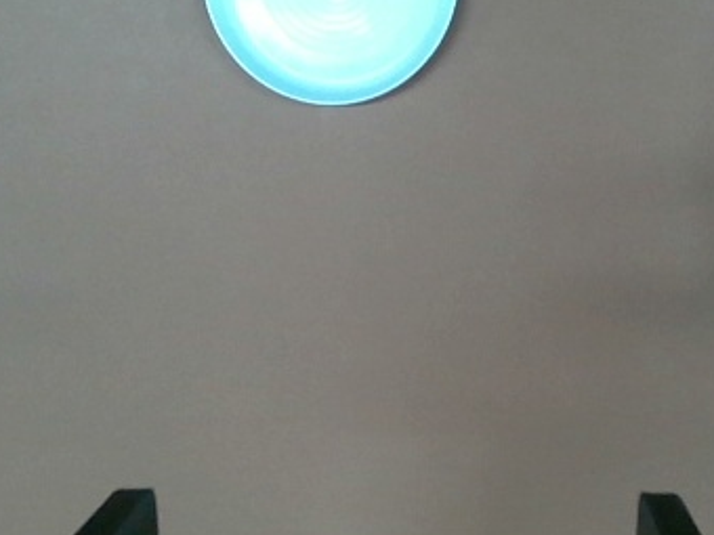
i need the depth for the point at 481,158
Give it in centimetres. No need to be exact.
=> Roughly 61 cm from the viewpoint.
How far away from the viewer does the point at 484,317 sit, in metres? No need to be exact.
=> Somewhere near 0.63 m.
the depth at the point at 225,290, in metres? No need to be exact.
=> 0.66 m from the camera.
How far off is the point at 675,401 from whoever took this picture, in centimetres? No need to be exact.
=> Roughly 62 cm from the viewpoint.
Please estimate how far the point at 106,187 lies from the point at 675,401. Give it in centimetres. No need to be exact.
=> It's about 48 cm.
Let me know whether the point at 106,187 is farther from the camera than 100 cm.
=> nope
